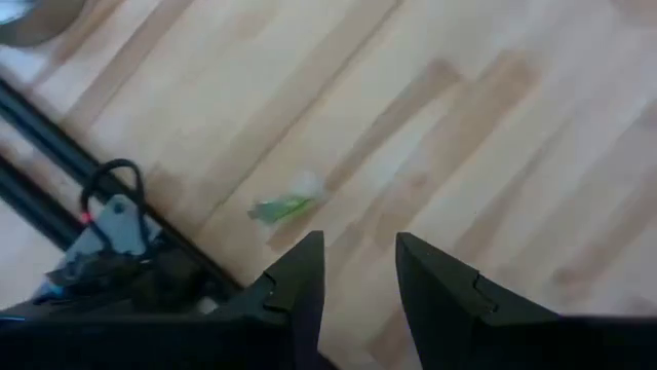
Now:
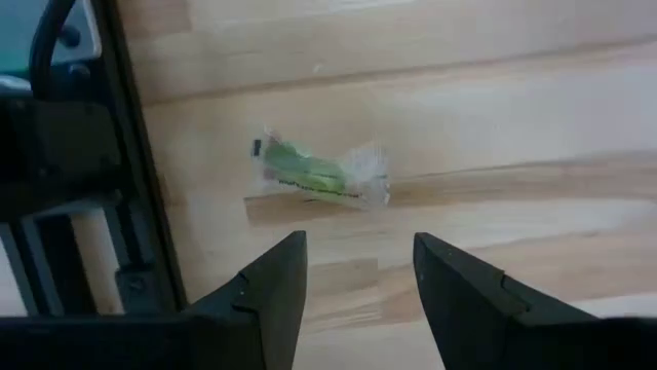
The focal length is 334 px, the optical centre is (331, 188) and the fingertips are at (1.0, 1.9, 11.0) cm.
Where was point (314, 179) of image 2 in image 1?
[287, 206]
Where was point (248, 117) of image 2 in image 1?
[242, 202]
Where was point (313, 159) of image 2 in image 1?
[280, 199]
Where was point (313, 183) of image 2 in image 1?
[288, 208]
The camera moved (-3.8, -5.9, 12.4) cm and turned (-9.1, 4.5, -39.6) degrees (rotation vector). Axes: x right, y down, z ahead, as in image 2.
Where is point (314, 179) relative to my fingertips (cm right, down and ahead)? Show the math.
Match in image 1: (287, 206)
Lens distortion: small
Without the rotation = (287, 206) rotated by (9.1, -4.5, 39.6) degrees = (278, 115)
Shift in y = 115 - 179 = -64 px
Pixels from centre = 115 - 188 = -73 px
Depth = (focal length * move down - pixels from centre * move ahead) / shift = (334 * (-5.9) - (-73) * 12.4) / (-64) = (-1970.6 - (-905.2)) / (-64) = -1065.4 / (-64) = 16.6 cm
Right of the camera = (x - centre x) * depth / focal length = (314 - 331) * 16.6 / 334 = -0.8 cm
Down from the camera = (y - centre y) * depth / focal length = (179 - 188) * 16.6 / 334 = -0.4 cm
From the fingertips = (right, down, depth) - fingertips = (-0.8, -0.4, 16.6) - (1.0, 1.9, 11.0) = (-1.8, -2.3, 5.6) cm
Between the fingers? no
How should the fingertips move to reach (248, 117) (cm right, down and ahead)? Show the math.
Match in image 1: (242, 202)
Lens distortion: small
Without the rotation = (242, 202) rotated by (9.1, -4.5, 39.6) degrees = (243, 81)
Shift in y = 81 - 117 = -36 px
Pixels from centre = 81 - 188 = -107 px
Depth = (focal length * move down - pixels from centre * move ahead) / shift = (334 * (-5.9) - (-107) * 12.4) / (-36) = (-1970.6 - (-1326.8)) / (-36) = -643.8 / (-36) = 17.9 cm
Right of the camera = (x - centre x) * depth / focal length = (248 - 331) * 17.9 / 334 = -4.4 cm
Down from the camera = (y - centre y) * depth / focal length = (117 - 188) * 17.9 / 334 = -3.8 cm
From the fingertips = (right, down, depth) - fingertips = (-4.4, -3.8, 17.9) - (1.0, 1.9, 11.0) = (-5.4, -5.7, 6.9) cm
Between the fingers? no
